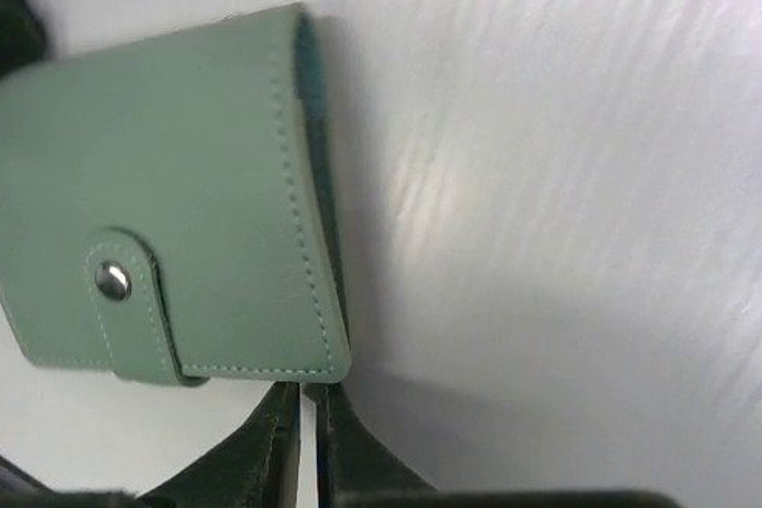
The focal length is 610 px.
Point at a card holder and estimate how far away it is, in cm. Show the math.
Location: (146, 184)
Endpoints: (120, 47), (181, 383)
Size in pixels = √((181 − 120)² + (383 − 47)²) = 341 px
Actual size ≈ 7.5 cm
Distance from the camera = focal length × actual size / size in pixels = 610 × 7.5 / 341 = 13.4 cm
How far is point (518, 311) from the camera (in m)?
0.125
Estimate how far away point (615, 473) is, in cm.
12.8
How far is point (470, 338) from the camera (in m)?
0.131
